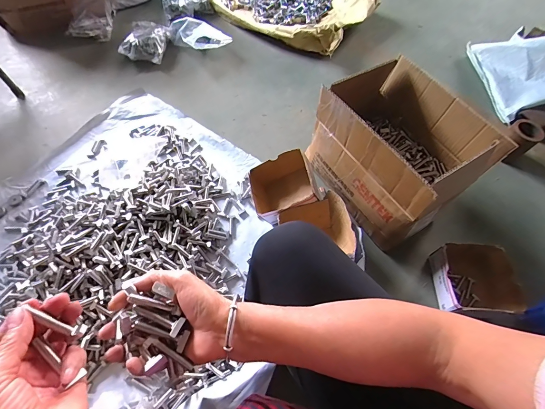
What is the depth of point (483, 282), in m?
0.64
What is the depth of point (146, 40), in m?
1.00
